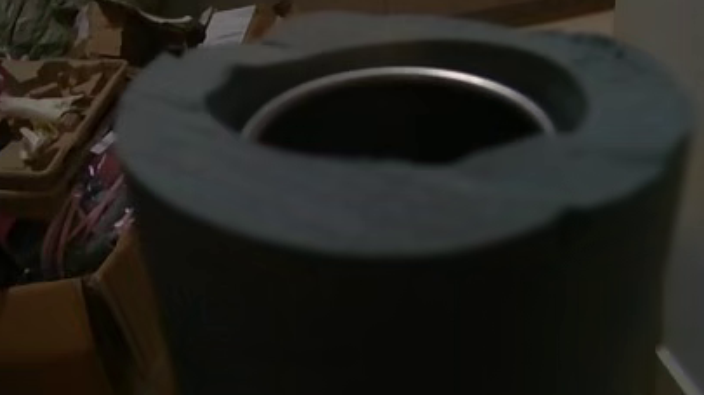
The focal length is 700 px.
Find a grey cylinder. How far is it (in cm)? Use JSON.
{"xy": [404, 220], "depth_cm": 5.4}
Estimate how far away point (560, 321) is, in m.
0.055
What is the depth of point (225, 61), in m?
0.078
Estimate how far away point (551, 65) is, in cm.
7.4
